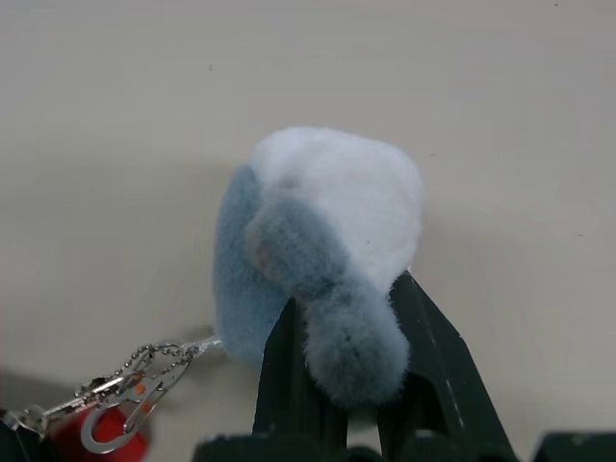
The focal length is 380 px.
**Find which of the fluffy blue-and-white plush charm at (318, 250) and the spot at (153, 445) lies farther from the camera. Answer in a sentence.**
For the fluffy blue-and-white plush charm at (318, 250) versus the spot at (153, 445), the deeper object is the spot at (153, 445).

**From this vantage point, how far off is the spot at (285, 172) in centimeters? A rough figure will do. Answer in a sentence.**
The depth of the spot at (285, 172) is 8 centimeters.

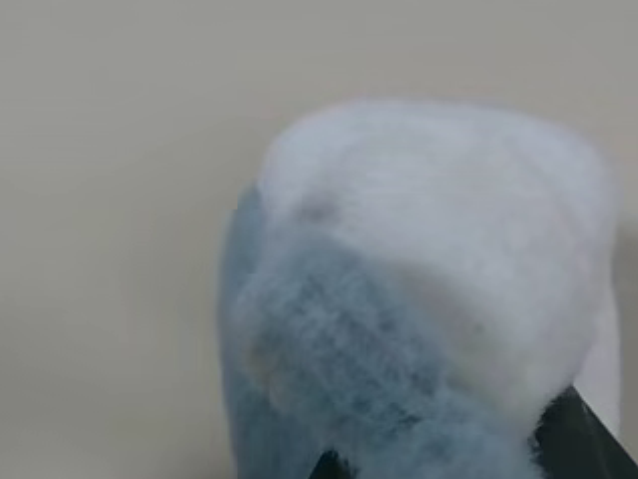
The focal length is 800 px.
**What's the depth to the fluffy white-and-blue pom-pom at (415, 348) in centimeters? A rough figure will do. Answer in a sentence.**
Along the camera's viewing axis, the fluffy white-and-blue pom-pom at (415, 348) is 6 centimeters out.

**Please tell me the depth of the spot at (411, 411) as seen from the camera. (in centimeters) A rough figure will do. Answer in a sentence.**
From the lens, the spot at (411, 411) is about 6 centimeters away.

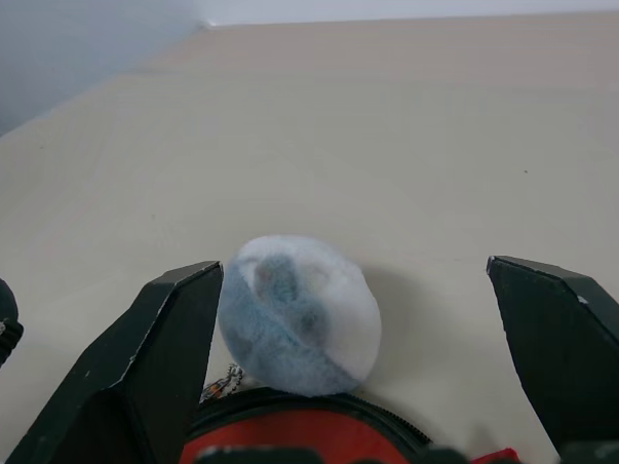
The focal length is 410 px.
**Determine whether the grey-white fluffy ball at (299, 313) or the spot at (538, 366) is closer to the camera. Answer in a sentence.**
Depth-wise, of the grey-white fluffy ball at (299, 313) and the spot at (538, 366), the nearer is the spot at (538, 366).

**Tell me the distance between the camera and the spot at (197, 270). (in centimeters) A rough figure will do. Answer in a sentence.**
The distance from the camera to the spot at (197, 270) is 9 centimeters.

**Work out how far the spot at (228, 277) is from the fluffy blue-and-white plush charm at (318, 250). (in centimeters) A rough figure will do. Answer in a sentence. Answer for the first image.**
The real-world distance between the spot at (228, 277) and the fluffy blue-and-white plush charm at (318, 250) is approximately 4 centimeters.

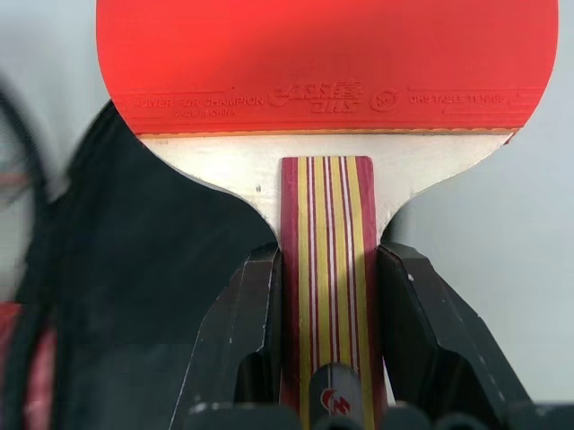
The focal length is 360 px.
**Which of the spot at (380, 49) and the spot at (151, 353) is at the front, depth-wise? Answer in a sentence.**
Between the spot at (380, 49) and the spot at (151, 353), the one more in the foreground is the spot at (380, 49).

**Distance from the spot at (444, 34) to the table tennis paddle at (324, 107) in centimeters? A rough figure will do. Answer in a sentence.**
The vector from the table tennis paddle at (324, 107) to the spot at (444, 34) has a length of 4 centimeters.

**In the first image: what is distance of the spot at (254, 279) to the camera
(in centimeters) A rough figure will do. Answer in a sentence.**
The picture puts the spot at (254, 279) at a depth of 9 centimeters.

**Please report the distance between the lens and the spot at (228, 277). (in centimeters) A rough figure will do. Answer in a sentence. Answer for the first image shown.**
The picture puts the spot at (228, 277) at a depth of 9 centimeters.

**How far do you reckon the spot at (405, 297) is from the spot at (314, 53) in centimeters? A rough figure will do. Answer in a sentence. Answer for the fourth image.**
From the spot at (405, 297) to the spot at (314, 53) it is 7 centimeters.

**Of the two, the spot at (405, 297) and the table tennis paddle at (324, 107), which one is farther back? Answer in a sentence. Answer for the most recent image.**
Out of the spot at (405, 297) and the table tennis paddle at (324, 107), the one further from the camera is the table tennis paddle at (324, 107).

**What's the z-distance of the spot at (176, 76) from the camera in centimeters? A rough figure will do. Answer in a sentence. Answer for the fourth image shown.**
The camera is separated from the spot at (176, 76) by 10 centimeters.

